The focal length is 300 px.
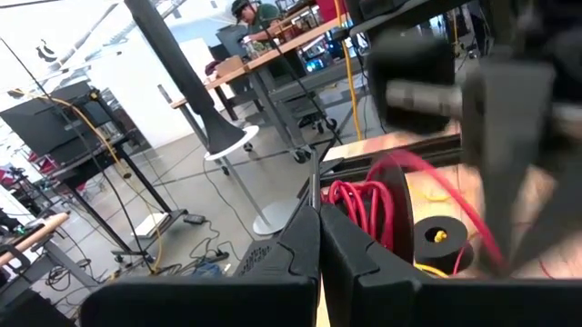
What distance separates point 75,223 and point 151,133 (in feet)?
7.38

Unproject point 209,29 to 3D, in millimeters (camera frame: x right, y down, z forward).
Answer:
(-1313, -2148, 4591)

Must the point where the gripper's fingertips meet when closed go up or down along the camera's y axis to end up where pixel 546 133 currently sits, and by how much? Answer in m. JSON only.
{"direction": "up", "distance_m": 0.033}

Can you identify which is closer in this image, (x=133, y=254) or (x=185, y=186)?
(x=133, y=254)

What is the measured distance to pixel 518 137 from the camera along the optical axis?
0.351 ft

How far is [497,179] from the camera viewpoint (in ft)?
0.34

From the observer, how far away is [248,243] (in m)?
1.98

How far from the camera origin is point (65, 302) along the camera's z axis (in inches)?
80.51

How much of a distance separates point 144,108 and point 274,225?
4568 mm

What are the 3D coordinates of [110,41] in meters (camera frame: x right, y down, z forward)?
(-3.165, -2.166, 5.040)

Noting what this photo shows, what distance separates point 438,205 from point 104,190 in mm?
3991

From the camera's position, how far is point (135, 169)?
256.4 centimetres

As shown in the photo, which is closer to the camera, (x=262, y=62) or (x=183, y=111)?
(x=262, y=62)

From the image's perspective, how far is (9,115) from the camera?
1.91 meters

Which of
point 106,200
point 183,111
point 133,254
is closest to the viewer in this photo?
point 133,254

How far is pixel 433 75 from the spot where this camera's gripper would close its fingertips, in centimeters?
10.2

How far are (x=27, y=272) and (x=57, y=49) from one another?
4578 millimetres

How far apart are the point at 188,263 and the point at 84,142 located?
1.21 m

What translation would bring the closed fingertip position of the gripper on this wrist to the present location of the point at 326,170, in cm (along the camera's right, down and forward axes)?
(6.5, -1.0, 54.7)

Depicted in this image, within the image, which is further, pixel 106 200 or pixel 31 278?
pixel 106 200

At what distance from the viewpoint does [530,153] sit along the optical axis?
0.10 m

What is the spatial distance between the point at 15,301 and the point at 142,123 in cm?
431.3

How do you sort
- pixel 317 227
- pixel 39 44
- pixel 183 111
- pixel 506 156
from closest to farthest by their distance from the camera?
1. pixel 317 227
2. pixel 506 156
3. pixel 183 111
4. pixel 39 44

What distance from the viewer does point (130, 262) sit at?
247.5 cm

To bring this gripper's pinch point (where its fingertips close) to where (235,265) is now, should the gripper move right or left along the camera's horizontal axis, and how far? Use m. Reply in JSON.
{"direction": "left", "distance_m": 0.371}

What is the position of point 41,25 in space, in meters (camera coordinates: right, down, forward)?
(-3.991, -2.227, 4.614)

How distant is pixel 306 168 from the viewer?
255.8 centimetres
